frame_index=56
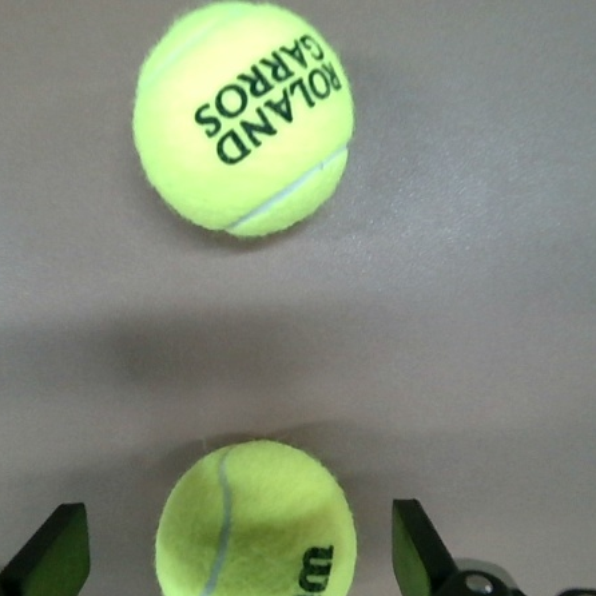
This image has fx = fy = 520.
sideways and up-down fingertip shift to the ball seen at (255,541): right: 0.5 centimeters, down: 0.0 centimeters
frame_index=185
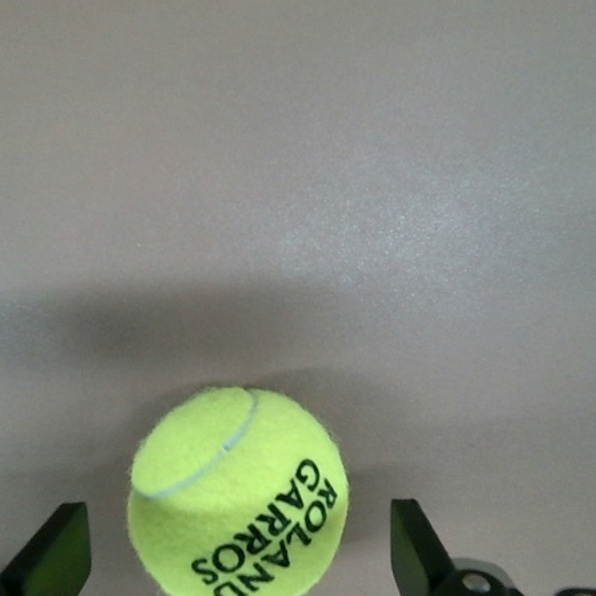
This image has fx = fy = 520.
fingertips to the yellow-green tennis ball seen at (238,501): 3.3 centimeters
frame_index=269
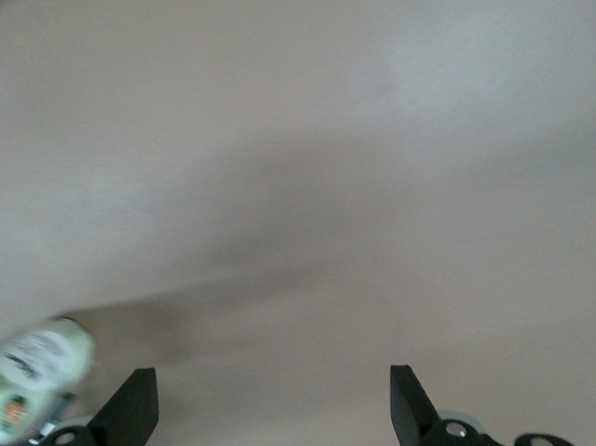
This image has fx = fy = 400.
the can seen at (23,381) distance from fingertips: 30.9 centimeters
